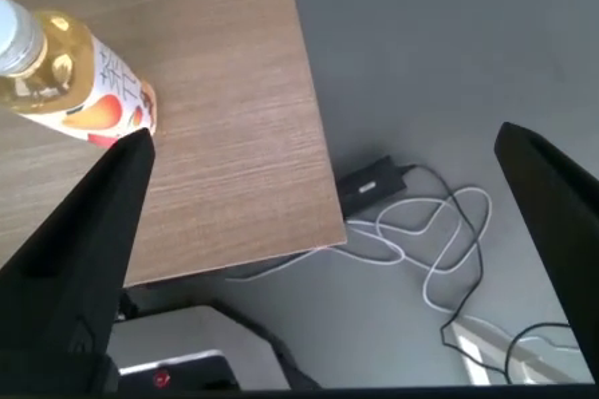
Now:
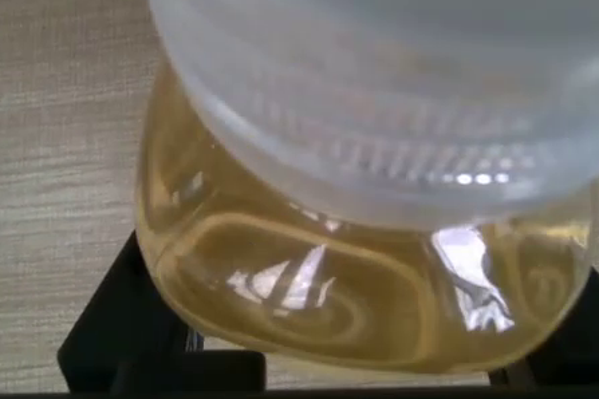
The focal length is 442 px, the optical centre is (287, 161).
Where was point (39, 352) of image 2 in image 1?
out of view
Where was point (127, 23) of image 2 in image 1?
out of view
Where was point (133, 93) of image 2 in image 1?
hidden
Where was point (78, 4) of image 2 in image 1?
out of view
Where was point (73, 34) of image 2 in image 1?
out of view
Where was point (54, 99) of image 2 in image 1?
out of view
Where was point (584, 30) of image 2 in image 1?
out of view
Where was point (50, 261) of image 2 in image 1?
out of view
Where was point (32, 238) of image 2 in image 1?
out of view
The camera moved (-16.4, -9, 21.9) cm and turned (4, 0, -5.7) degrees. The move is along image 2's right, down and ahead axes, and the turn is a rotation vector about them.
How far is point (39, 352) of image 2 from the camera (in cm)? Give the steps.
Match in image 1: out of view, so can't triangulate
Estimated depth ≈ 18.5 cm
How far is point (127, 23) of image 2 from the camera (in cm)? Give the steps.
Match in image 1: out of view, so can't triangulate
Estimated depth ≈ 22.4 cm
